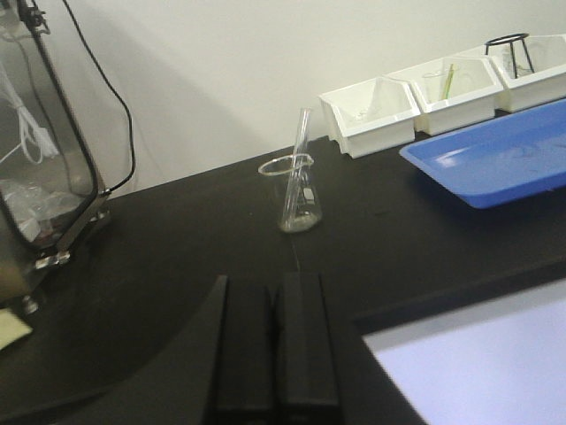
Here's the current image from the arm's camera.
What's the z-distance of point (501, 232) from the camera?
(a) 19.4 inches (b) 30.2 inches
(a) 19.4 inches
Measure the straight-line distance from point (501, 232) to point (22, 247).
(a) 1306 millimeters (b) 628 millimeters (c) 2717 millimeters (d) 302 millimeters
(b) 628 millimeters
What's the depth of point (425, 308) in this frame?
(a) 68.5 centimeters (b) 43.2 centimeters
(b) 43.2 centimeters
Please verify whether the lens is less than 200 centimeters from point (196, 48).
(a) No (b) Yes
(b) Yes
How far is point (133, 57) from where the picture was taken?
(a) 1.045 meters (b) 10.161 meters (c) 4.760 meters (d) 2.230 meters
(a) 1.045 meters
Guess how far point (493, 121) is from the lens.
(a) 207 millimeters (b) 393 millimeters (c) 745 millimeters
(c) 745 millimeters
